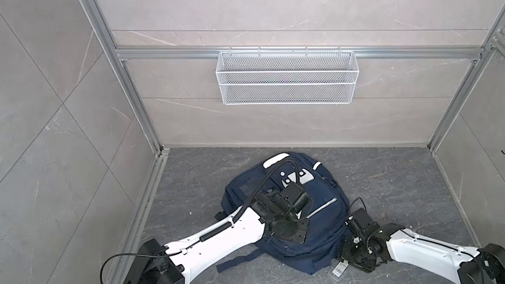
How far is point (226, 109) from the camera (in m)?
1.134
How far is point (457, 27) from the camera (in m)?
0.900
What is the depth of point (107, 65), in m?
0.931
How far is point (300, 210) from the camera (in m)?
0.664
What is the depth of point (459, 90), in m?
1.053
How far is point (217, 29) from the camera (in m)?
0.891
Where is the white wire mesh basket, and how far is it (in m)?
(240, 82), 0.956 m
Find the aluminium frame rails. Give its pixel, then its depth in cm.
(502, 46), 84.2 cm
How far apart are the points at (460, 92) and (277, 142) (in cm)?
71.9
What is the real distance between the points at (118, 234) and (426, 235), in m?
1.052
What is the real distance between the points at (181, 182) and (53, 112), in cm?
47.9
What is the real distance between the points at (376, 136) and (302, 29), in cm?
55.9
